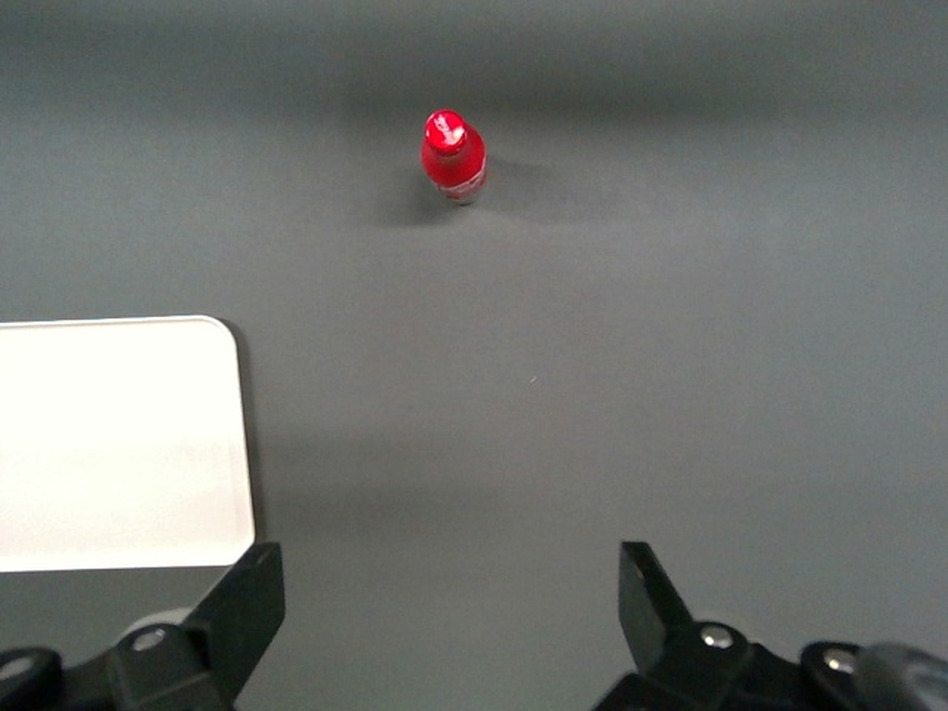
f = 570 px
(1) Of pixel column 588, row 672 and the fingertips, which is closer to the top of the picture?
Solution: the fingertips
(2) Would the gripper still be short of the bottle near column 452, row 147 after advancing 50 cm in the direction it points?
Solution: no
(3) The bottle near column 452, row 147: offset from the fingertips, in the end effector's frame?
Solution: left 1.1 cm, then up 16.5 cm, then forward 25.8 cm
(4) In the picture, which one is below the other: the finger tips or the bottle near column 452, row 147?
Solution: the finger tips
